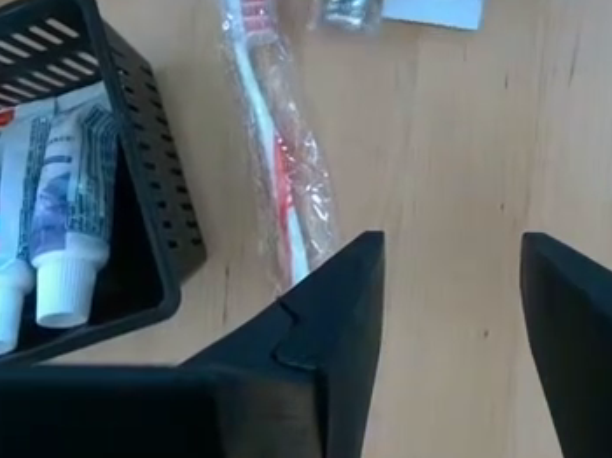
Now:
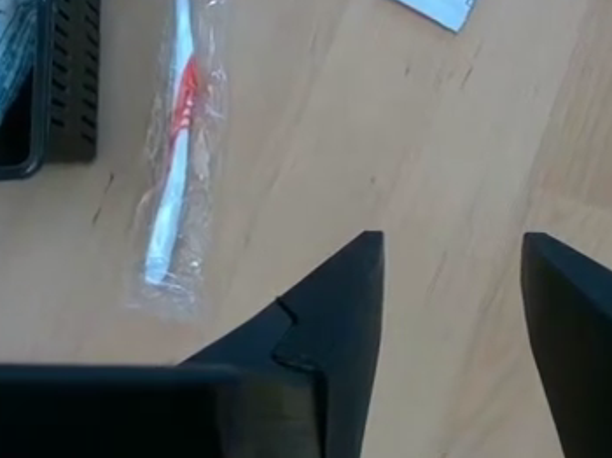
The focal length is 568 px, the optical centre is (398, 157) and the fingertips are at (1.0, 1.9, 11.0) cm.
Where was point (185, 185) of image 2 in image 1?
[309, 266]
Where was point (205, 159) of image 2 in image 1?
[322, 234]
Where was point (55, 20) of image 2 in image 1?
[136, 138]
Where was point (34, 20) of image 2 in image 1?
[100, 132]
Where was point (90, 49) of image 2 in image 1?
[167, 149]
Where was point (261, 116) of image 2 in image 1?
[367, 174]
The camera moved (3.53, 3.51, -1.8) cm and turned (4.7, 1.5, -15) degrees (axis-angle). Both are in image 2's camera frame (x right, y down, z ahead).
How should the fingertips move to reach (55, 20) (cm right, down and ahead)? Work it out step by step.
In image 1: (136, 138)
Lens distortion: small
With the camera's turn undone = (136, 138) rotated by (-4.7, -1.5, 15) degrees = (127, 114)
Parallax in y = 114 - 20 = 94 px
Pixels from centre = 114 - 157 = -43 px
Depth = (focal length × move down - pixels from centre × move ahead) / parallax = (568 × 3.51 - (-43) × (-1.8)) / 94 = (1993.68 - 77.4) / 94 = 1916.28 / 94 = 20.4 cm
Right of the camera ≈ -12.5 cm
Down from the camera ≈ -5.0 cm
Offset = (right, down, depth) - fingertips = (-12.5, -5.0, 20.4) - (1.0, 1.9, 11.0) = (-13.5, -6.9, 9.4) cm
Between the fingers? no
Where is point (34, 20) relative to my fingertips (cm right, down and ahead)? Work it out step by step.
In image 1: (100, 132)
Lens distortion: small
With the camera's turn undone = (100, 132) rotated by (-4.7, -1.5, 15) degrees = (94, 99)
Parallax in y = 99 - 20 = 79 px
Pixels from centre = 99 - 157 = -58 px
Depth = (focal length × move down - pixels from centre × move ahead) / parallax = (568 × 3.51 - (-58) × (-1.8)) / 79 = (1993.68 - 104.4) / 79 = 1889.28 / 79 = 23.9 cm
Right of the camera ≈ -15.5 cm
Down from the camera ≈ -5.9 cm
Offset = (right, down, depth) - fingertips = (-15.5, -5.9, 23.9) - (1.0, 1.9, 11.0) = (-16.5, -7.8, 12.9) cm
Between the fingers? no
